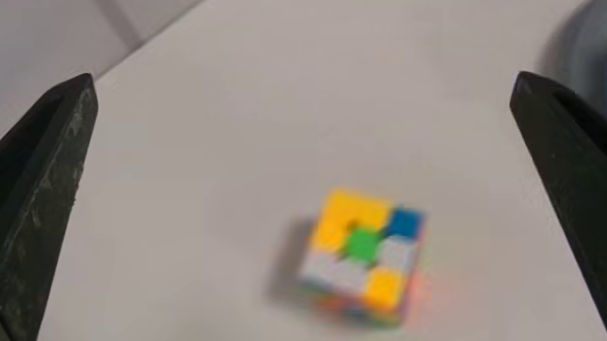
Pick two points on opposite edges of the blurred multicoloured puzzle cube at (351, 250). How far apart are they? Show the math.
Real size ≈ 5.9 cm
Edge pixels: (309, 237), (414, 271)
Size in the image = √((414 - 309)² + (271 - 237)²) = 110 px
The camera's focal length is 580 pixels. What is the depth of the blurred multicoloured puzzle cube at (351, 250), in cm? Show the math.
Depth = focal length × real size / size in the image = 580 × 5.9 / 110 = 31.1 cm
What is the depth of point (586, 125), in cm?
10.1
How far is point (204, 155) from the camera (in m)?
0.440
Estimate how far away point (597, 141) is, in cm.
9.7
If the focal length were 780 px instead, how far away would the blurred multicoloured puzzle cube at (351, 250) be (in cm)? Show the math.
Depth = focal length × real size / size in the image = 780 × 5.9 / 110 = 41.8 cm
